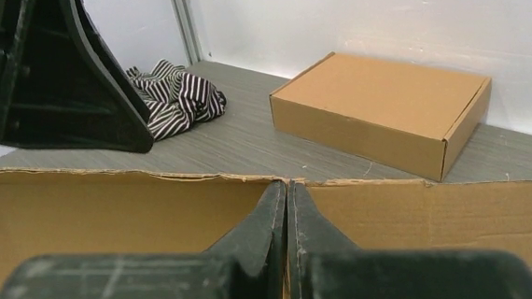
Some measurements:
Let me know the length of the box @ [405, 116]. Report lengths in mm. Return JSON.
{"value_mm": 267}

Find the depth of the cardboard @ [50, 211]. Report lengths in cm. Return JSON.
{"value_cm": 20.6}

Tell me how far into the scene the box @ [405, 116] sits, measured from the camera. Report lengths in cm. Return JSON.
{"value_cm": 45.3}

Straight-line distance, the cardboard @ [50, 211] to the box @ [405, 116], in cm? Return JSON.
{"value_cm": 37.9}

